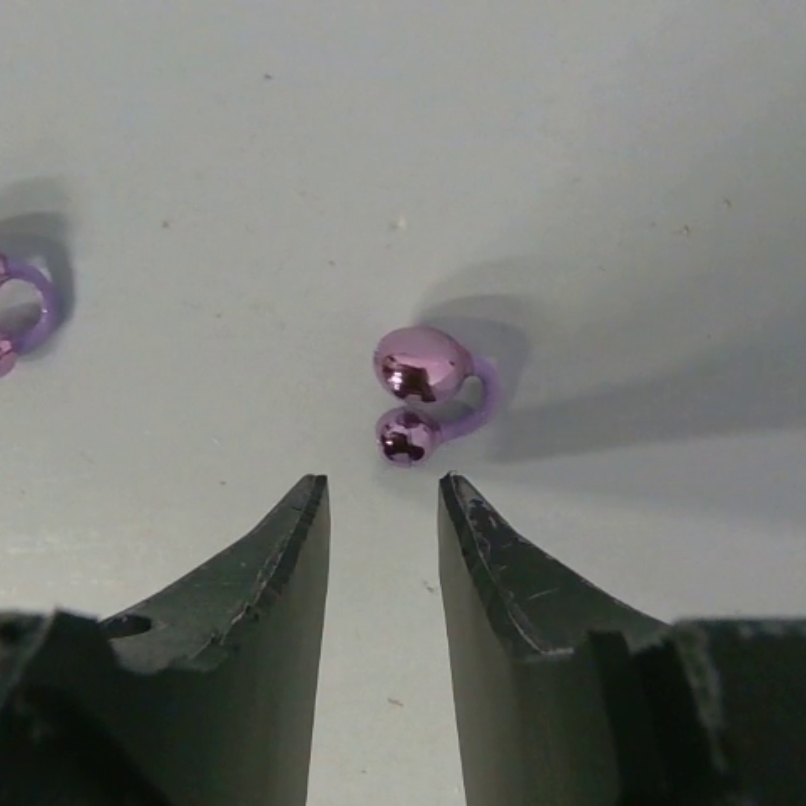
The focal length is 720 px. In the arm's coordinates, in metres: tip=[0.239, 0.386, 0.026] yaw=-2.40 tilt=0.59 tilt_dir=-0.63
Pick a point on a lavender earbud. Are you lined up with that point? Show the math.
Lavender earbud: pixel (425, 365)
Spot straight below the gripper: (390, 468)
Error right in the picture ≈ 0.009 m
Error up in the picture ≈ 0.027 m
Picture right, in the arm's axes = (cos(yaw), sin(yaw)) = (cos(-2.40), sin(-2.40)) = (-0.737, -0.675)
Picture up, in the arm's axes = (-sin(yaw), cos(yaw)) = (0.675, -0.737)
Move = error right × picture right + error up × picture up = 0.009 × (-0.737, -0.675) + 0.027 × (0.675, -0.737) = (0.012, -0.026) m
Target = tip + move = (0.239, 0.386) + (0.012, -0.026) = (0.251, 0.360) m
Length of the move = √(0.012² + (-0.026)²) = 0.029 m
Lined up (within 0.02 m)? 0.029 ≥ 0.02, so no
